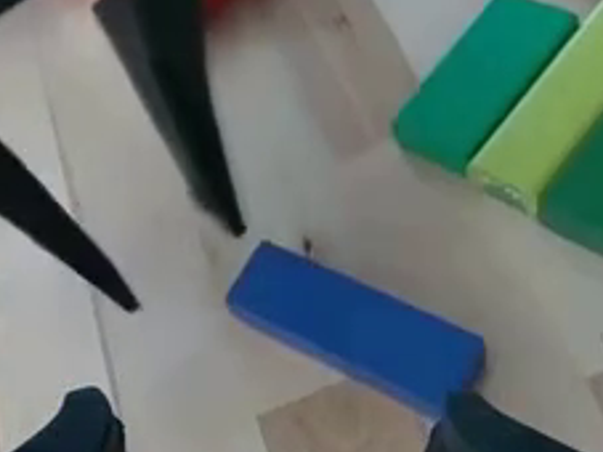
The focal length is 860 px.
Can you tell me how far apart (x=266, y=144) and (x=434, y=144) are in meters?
0.062

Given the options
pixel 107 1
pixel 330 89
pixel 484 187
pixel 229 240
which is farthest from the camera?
pixel 330 89

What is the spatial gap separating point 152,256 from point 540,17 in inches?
5.86

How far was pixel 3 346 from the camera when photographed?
29.5 cm

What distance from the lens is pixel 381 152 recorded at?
0.296m

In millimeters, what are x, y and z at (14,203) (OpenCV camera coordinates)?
(-69, -6, 202)

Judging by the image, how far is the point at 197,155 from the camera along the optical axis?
0.220 meters

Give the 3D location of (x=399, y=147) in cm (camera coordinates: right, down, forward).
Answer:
(3.1, -2.6, 29.5)

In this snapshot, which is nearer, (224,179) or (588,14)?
(224,179)

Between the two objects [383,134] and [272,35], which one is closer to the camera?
[383,134]

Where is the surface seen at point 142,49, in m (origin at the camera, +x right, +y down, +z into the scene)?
(-0.039, -0.042, 0.206)

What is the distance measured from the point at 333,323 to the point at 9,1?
0.407 feet

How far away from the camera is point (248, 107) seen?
32.1 cm

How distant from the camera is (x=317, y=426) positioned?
9.99 inches

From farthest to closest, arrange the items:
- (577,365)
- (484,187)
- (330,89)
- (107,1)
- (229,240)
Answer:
(330,89), (229,240), (484,187), (577,365), (107,1)

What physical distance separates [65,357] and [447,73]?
0.518 ft

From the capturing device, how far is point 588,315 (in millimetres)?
251

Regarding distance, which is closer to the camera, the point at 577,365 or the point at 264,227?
the point at 577,365

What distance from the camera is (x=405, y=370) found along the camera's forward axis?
241 mm

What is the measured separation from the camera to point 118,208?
1.026 ft

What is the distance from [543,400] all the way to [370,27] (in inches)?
5.94

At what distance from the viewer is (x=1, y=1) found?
198 millimetres

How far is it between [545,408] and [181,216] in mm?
136
